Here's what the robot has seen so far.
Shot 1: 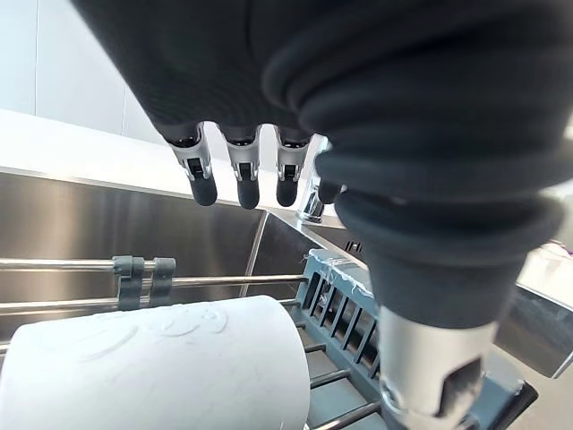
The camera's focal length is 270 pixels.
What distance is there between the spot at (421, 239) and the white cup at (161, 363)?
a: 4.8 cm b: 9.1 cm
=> b
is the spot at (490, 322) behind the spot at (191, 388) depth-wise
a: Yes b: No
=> b
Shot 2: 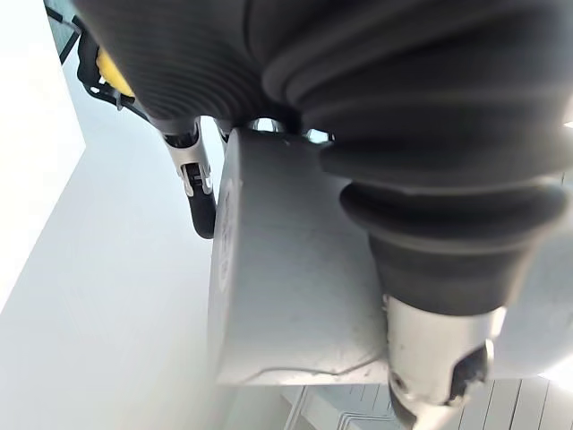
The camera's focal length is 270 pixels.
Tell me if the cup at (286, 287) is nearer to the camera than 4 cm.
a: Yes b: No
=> b
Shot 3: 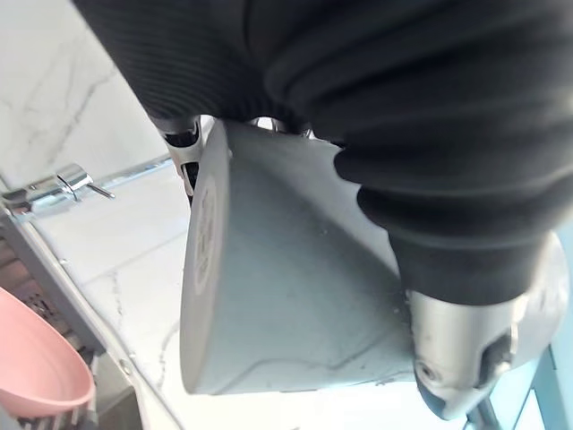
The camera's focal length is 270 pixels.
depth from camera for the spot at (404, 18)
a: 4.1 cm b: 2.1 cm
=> a
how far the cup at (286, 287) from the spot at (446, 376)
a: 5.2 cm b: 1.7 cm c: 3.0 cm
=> a
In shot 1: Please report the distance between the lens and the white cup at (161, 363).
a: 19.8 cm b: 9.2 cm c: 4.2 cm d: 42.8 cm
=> b
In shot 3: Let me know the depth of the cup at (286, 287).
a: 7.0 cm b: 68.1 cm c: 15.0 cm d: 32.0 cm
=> a
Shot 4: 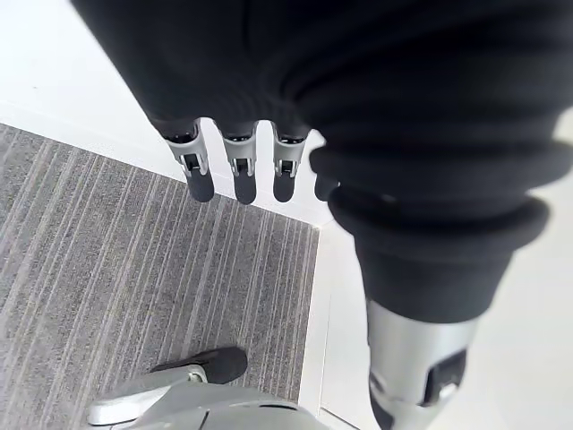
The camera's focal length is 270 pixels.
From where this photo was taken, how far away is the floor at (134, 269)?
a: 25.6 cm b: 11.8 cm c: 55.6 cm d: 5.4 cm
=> c
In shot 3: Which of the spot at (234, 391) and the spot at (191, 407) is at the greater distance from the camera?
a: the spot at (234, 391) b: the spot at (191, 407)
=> b
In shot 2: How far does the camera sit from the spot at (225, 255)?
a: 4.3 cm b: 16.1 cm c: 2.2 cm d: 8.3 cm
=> d
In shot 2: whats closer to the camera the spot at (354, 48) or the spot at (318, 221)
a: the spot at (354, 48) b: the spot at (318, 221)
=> a
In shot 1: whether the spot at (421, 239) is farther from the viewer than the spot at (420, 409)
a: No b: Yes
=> a
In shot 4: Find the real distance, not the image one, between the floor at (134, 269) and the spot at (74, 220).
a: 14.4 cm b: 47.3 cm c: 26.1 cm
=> a
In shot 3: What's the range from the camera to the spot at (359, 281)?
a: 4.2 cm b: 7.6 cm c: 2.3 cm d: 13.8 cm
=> b
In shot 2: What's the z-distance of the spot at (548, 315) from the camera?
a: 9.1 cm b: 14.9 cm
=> a
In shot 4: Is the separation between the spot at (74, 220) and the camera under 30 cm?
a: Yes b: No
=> b
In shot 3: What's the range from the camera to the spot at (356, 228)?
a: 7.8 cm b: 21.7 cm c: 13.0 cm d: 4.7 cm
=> a
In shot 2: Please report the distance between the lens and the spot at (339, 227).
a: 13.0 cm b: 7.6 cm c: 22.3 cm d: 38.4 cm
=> b
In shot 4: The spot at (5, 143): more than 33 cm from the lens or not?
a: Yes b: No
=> a
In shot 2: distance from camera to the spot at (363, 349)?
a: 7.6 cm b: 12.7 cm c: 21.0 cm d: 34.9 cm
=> a
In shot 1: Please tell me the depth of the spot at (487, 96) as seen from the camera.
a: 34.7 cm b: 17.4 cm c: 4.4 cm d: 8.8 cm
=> c
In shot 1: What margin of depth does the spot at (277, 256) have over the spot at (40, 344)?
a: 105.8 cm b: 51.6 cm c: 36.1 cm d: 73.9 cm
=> c
